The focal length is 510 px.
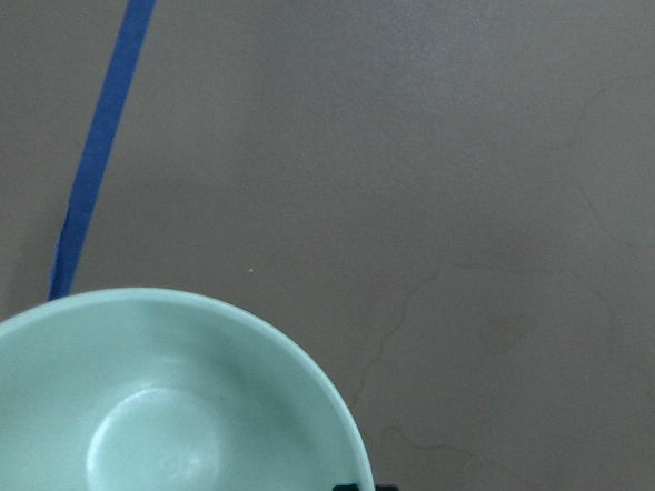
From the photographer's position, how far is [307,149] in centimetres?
19.6

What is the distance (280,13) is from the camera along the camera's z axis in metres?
0.20

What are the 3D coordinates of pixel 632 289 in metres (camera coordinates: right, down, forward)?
(0.118, 0.017, 0.201)

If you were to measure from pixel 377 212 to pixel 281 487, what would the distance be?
104 millimetres

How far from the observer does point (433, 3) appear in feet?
0.65

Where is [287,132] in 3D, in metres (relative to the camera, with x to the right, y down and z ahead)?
(-0.015, -0.043, 0.196)

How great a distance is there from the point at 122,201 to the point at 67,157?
27mm

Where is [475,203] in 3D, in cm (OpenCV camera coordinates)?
(5.7, -1.6, 19.8)

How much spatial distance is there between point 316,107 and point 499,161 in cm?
7.4

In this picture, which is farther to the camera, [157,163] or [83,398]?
[157,163]

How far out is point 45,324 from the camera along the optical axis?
0.491ft

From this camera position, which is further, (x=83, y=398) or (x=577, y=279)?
(x=577, y=279)

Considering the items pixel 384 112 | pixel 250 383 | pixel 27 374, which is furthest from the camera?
pixel 384 112

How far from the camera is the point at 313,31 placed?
0.20m

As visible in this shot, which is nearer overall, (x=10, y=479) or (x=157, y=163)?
(x=10, y=479)

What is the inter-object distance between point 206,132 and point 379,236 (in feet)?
0.25

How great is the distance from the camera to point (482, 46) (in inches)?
7.79

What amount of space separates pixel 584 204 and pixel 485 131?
0.157 feet

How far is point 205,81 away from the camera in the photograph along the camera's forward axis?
0.19 m

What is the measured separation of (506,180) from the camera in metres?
0.20

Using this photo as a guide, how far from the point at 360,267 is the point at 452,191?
0.150ft

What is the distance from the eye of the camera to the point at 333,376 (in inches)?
7.76

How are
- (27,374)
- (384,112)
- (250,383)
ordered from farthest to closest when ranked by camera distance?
1. (384,112)
2. (250,383)
3. (27,374)
